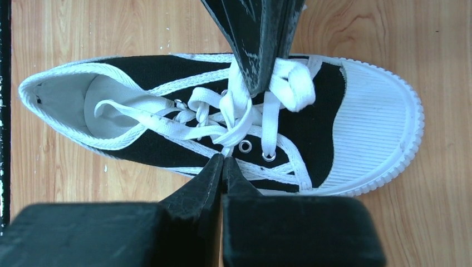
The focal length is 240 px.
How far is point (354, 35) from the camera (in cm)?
17.2
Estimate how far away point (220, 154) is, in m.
0.146
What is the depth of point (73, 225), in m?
0.032
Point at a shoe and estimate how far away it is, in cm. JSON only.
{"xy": [320, 136], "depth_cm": 14.2}
